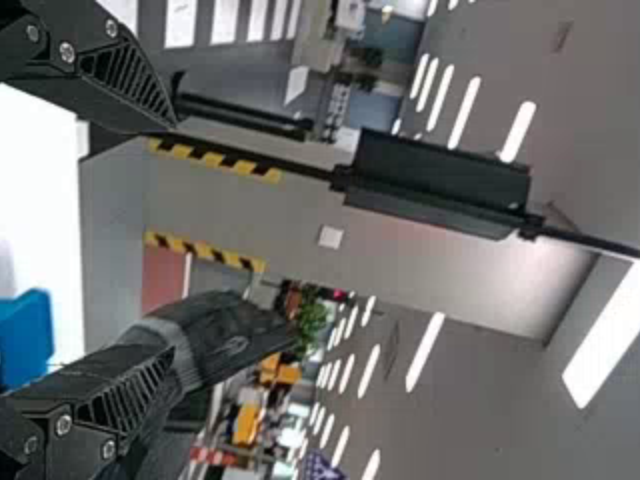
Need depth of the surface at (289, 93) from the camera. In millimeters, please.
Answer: 6424 mm
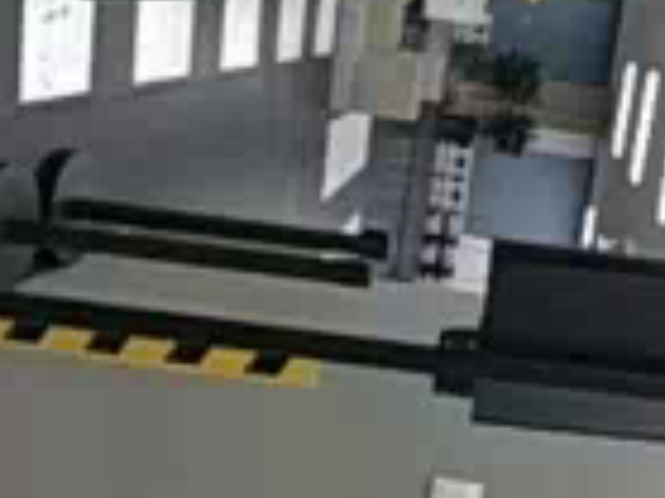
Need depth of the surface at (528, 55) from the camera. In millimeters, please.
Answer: 9109 mm
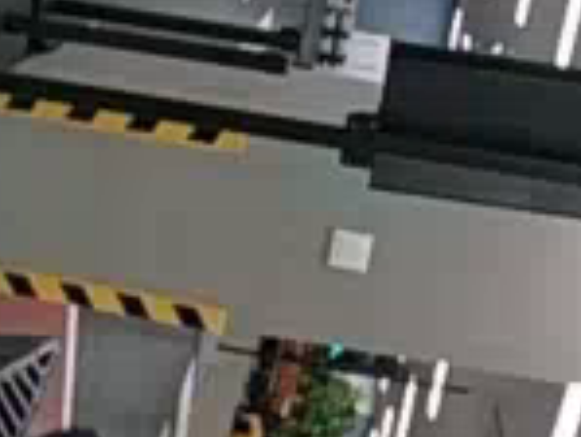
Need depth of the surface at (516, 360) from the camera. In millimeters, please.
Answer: 2650 mm
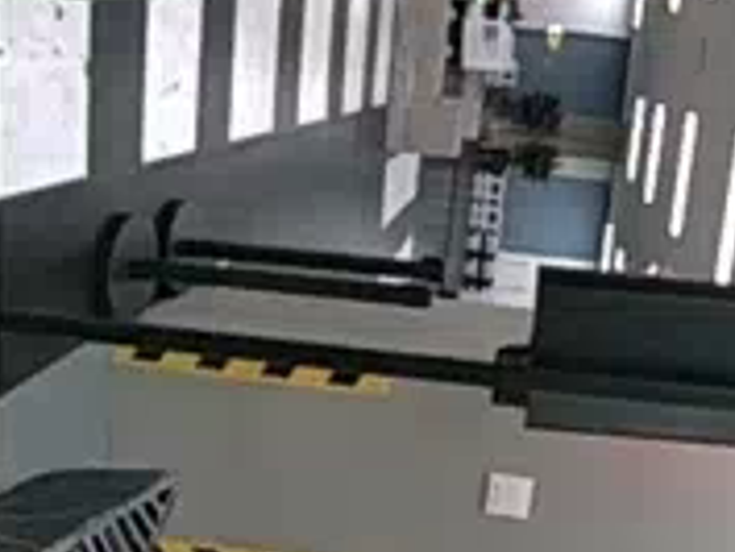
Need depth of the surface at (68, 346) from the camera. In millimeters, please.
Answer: 2352 mm
